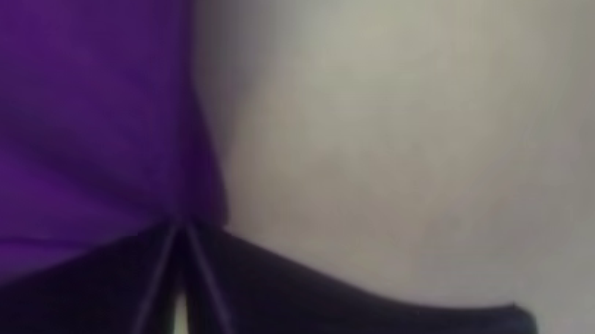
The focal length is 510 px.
(1) Tell me the distance between the spot at (169, 132) and the spot at (518, 24).
(1) 10.5 cm
(2) 16.7 cm
Solution: (1) 10.5 cm
(2) Tell me the distance between the spot at (285, 287) and the spot at (531, 103).
(1) 5.4 cm
(2) 1.4 cm
(3) 10.7 cm
(4) 2.7 cm
Solution: (3) 10.7 cm
(3) Tell me the distance between the spot at (314, 210) and the spot at (459, 82).
(1) 3.1 cm
(2) 1.1 cm
(3) 1.8 cm
(4) 5.3 cm
Solution: (4) 5.3 cm
(4) From the viewpoint of this shot, is the spot at (518, 24) under 6 cm away?
(1) Yes
(2) No
Solution: (2) No
